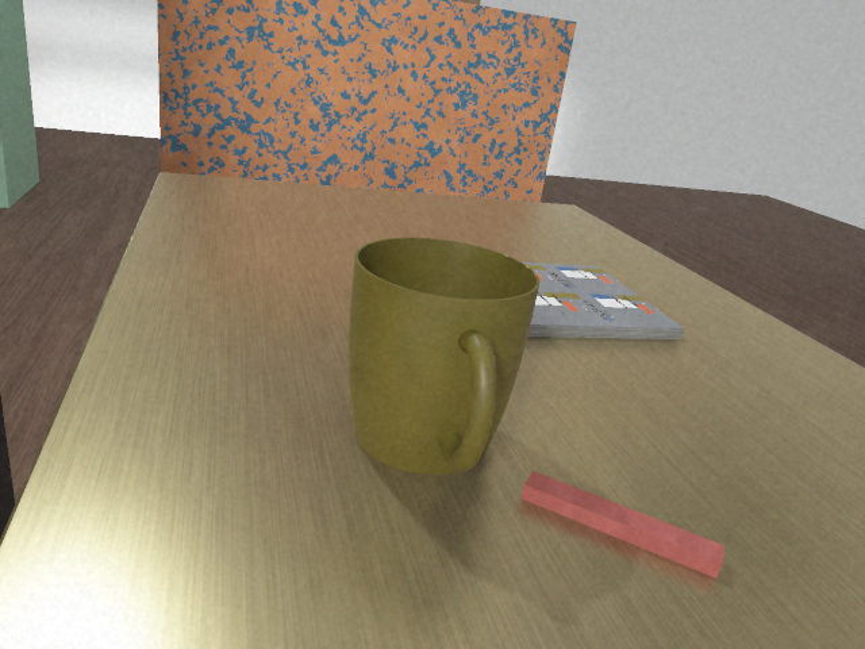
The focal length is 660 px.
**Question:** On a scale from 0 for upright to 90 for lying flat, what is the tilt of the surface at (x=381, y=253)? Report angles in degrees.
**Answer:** Around 0°.

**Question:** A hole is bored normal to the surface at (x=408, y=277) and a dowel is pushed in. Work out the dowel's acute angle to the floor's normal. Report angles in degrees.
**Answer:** Around 89°.

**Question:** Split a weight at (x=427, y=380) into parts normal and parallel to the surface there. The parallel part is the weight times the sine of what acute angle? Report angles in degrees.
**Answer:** Around 87°.

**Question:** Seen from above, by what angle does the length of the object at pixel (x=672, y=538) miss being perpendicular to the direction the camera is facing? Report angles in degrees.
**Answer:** Around 26°.

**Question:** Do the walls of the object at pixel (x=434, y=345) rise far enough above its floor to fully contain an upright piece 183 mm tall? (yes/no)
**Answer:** No.

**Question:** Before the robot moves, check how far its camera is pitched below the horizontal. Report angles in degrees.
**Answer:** Around 23°.

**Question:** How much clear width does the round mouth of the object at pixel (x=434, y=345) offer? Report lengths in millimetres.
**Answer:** Around 83 mm.

